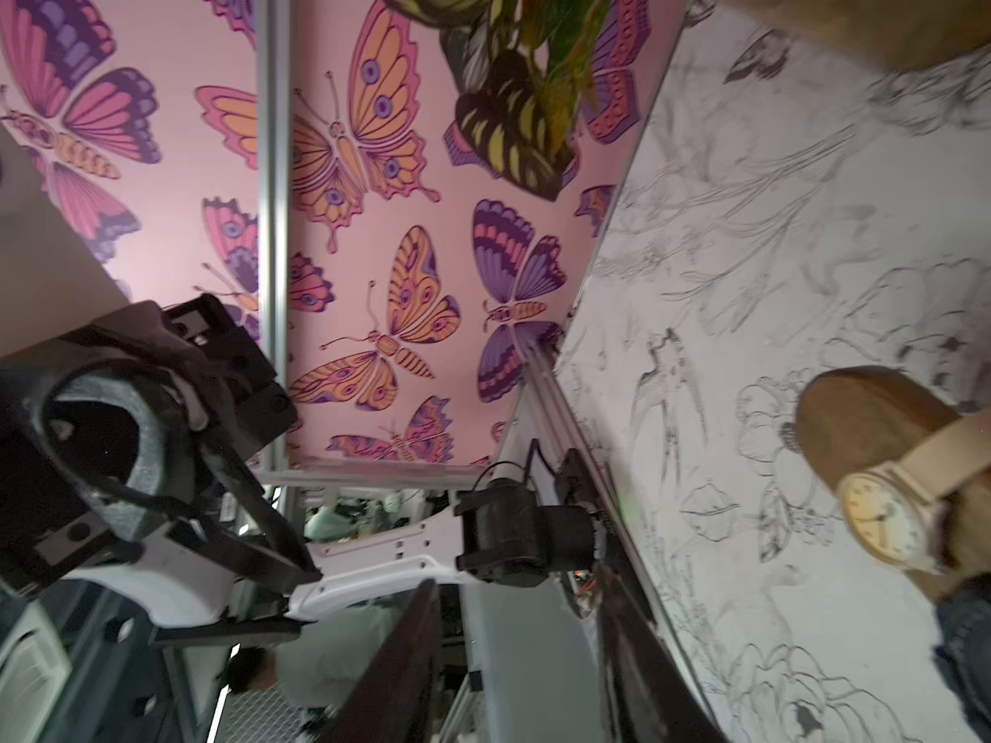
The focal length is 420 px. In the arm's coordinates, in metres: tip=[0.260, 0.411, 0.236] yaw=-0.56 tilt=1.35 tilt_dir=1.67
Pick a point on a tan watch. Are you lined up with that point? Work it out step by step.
Tan watch: pixel (892, 496)
Going straight down, the gripper lands at: (934, 593)
Gap right in the picture ≈ 0.004 m
Gap up in the picture ≈ 0.028 m
Picture right, in the arm's axes = (cos(yaw), sin(yaw)) = (cos(-0.56), sin(-0.56)) = (0.847, -0.531)
Picture up, in the arm's axes = (-sin(yaw), cos(yaw)) = (0.531, 0.847)
Move = gap right * picture right + gap up * picture up = 0.004 * (0.847, -0.531) + 0.028 * (0.531, 0.847) = (0.018, 0.022) m
Target = tip + move = (0.260, 0.411) + (0.018, 0.022) = (0.278, 0.433) m
Distance to move = sqrt(0.018^2 + 0.022^2) = 0.028 m
Lined up (within 0.02 m)? 0.028 >= 0.02, so no
